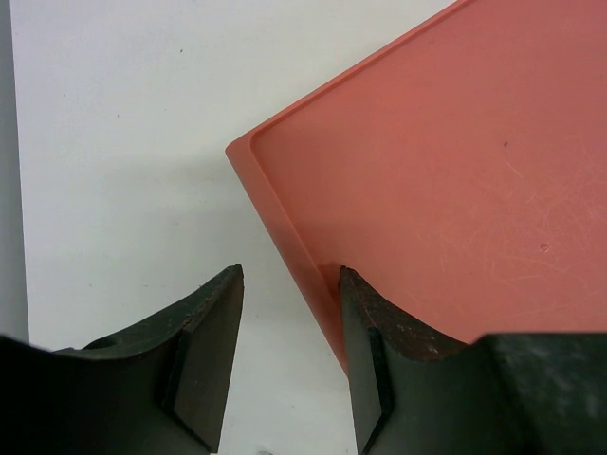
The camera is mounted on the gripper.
**Question:** Range to the box at 455,190? Roughly is fine.
**Answer:** 6 inches

**Question:** Range to the surface at 9,181? Roughly is fine.
**Answer:** 14 inches

**Question:** Range to the surface at 345,415? Roughly is fine.
**Answer:** 12 inches

